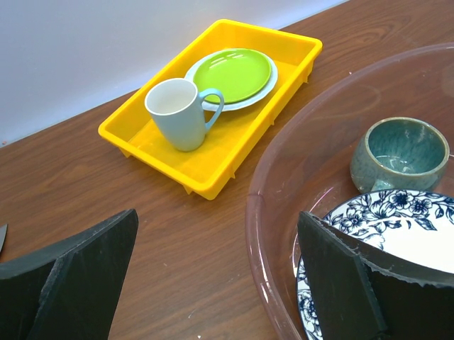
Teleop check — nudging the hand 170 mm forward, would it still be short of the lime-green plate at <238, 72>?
yes
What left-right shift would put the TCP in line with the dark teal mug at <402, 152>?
From here, 250 mm to the right.
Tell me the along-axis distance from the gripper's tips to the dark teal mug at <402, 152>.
The dark teal mug at <402, 152> is 195 mm ahead.
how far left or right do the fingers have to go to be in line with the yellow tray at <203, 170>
From here, 36 mm to the left.
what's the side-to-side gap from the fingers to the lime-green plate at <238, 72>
From here, 25 mm to the right.
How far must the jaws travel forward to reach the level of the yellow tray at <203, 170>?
That'd be 229 mm.
